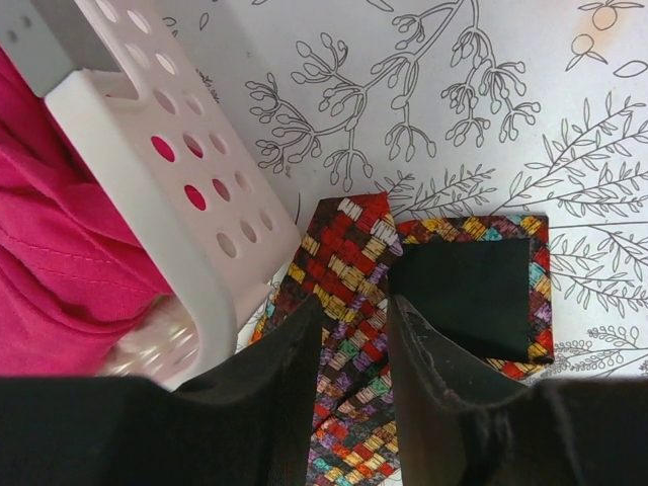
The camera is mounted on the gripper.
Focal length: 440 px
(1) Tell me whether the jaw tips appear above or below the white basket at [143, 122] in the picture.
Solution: below
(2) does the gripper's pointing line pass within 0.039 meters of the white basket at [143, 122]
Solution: no
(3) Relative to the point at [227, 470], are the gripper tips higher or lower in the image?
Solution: higher
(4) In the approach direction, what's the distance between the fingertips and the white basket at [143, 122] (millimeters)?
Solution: 14
